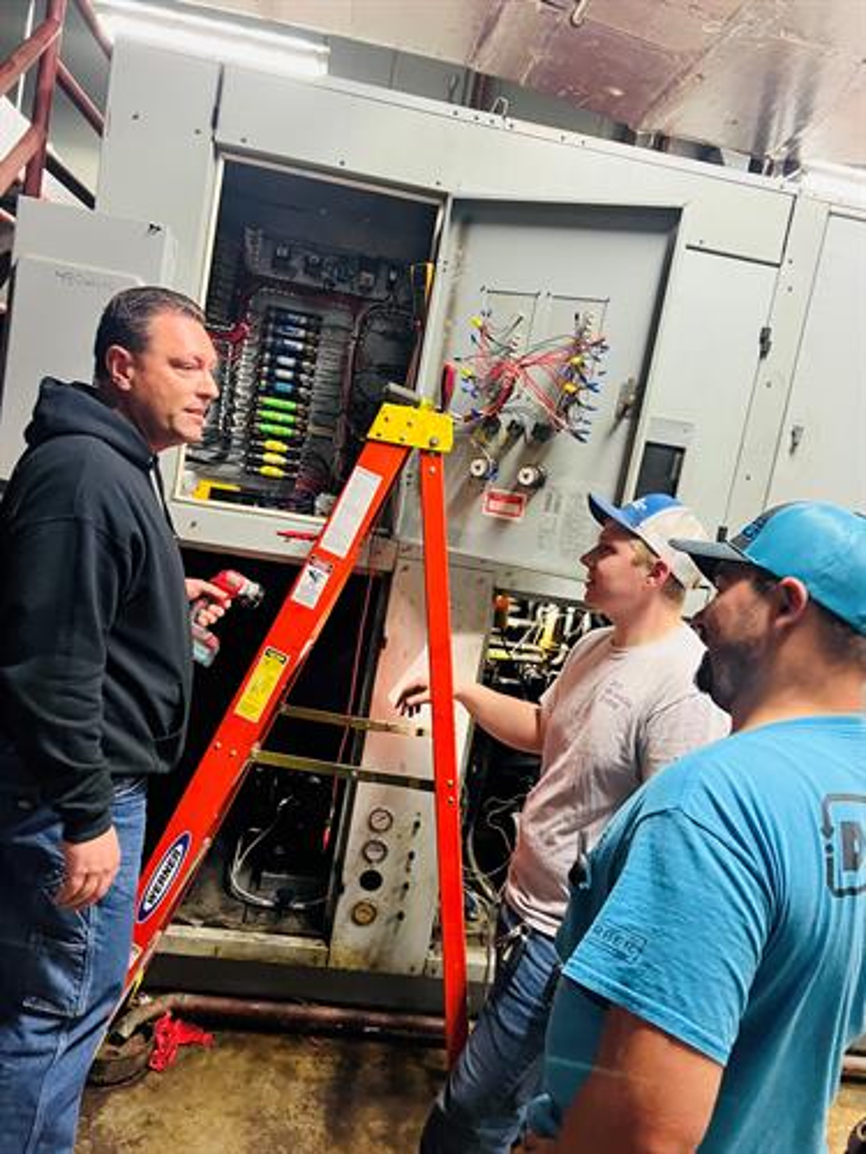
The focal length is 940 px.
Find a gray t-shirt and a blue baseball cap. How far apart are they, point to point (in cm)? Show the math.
Gray t-shirt: pixel (603, 753), depth ≈ 181.7 cm
Blue baseball cap: pixel (657, 529), depth ≈ 190.2 cm
Gap in the image plane ≈ 45.4 cm
Depth gap = 190.2 - 181.7 = 8.5 cm
Distance = √(gap in the image plane² + depth gap²) = √(45.4² + 8.5²) = 46.2 cm
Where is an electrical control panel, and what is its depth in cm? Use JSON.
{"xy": [305, 335], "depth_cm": 264.7}
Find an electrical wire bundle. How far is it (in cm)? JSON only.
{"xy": [532, 379], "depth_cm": 221.8}
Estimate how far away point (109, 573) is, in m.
1.54
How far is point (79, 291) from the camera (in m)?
2.04
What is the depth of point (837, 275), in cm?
239.0
